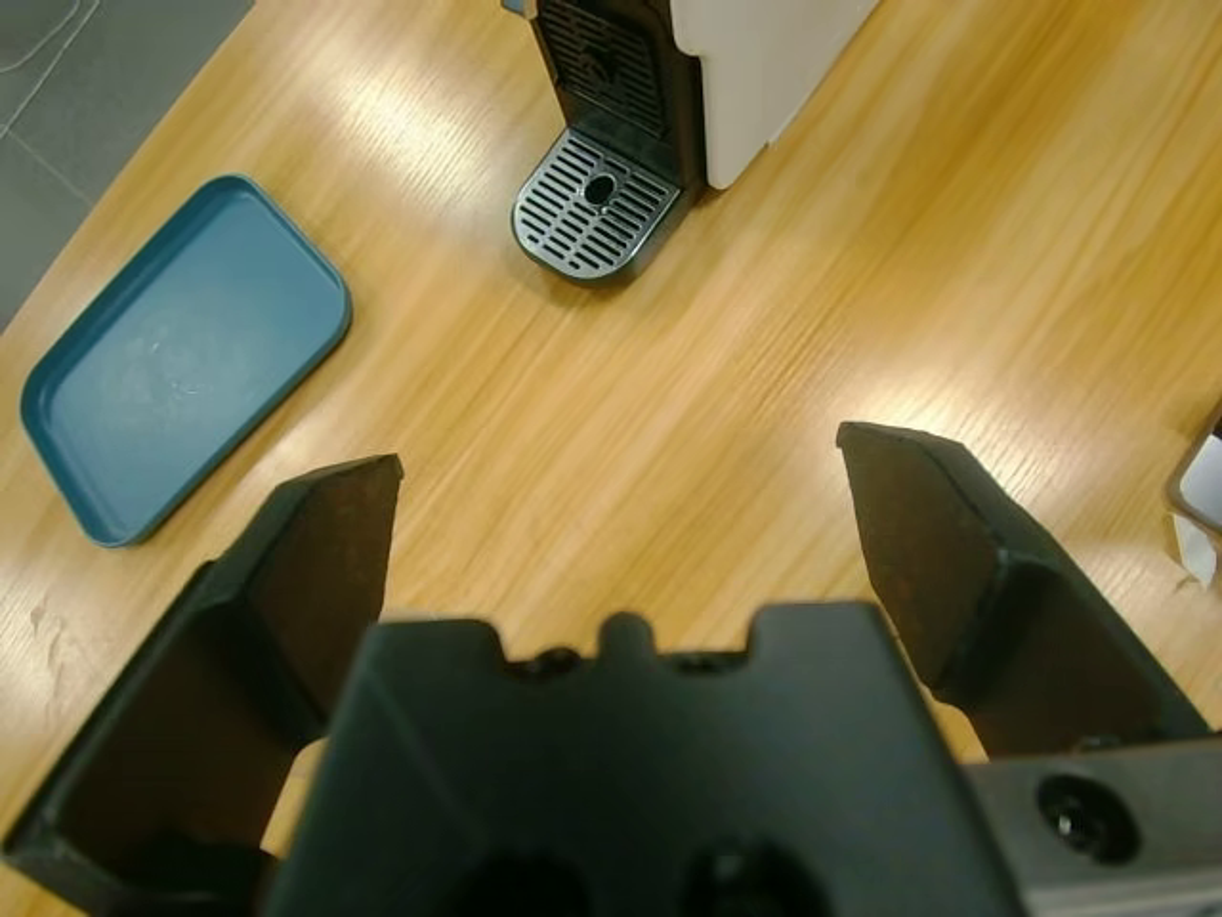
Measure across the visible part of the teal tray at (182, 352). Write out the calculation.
True size ≈ 23.7 cm
Edge pixels: (56, 482), (300, 234)
Size in the image = √((300 - 56)² + (482 - 234)²) = 348 px
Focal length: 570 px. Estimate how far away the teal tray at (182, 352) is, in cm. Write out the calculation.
Distance from the camera = focal length · true size / size in the image = 570 · 23.7 / 348 = 38.8 cm
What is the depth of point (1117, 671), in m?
0.063
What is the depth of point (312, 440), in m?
0.356
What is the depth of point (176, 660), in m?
0.067
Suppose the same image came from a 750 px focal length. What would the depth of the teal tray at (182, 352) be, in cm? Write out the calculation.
Distance from the camera = focal length · true size / size in the image = 750 · 23.7 / 348 = 51.1 cm
